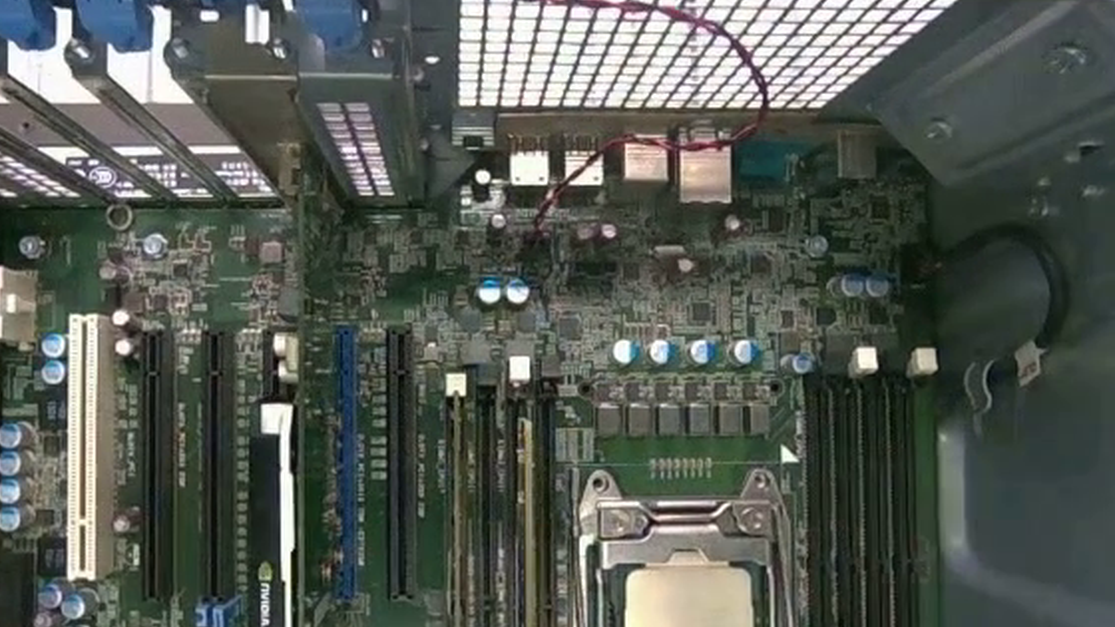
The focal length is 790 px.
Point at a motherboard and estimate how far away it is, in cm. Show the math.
Position in the image: (512, 428)
Endpoints: (12, 513), (931, 440)
Span in pixels = sqrt((931 - 12)^2 + (513 - 440)^2) = 922 px
Actual span ≈ 31.3 cm
Depth = focal length * actual span / span in pixels = 790 * 31.3 / 922 = 26.8 cm
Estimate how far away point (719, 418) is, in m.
0.27
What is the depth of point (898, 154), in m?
0.28
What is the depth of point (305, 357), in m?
0.20
